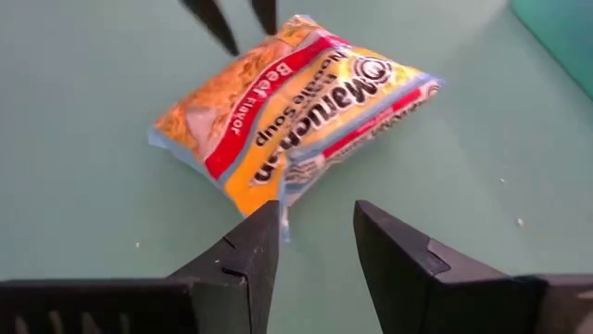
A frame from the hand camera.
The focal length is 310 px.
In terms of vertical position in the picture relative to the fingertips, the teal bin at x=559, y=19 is further up.
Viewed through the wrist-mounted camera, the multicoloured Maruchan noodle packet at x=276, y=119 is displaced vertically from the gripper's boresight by 2.3 centimetres up.
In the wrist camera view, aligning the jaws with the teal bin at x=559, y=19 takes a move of 16.7 centimetres to the right and 7.8 centimetres up.
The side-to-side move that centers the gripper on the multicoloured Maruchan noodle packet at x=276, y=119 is 2.1 centimetres to the left.
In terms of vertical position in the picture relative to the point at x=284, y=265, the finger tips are further up.
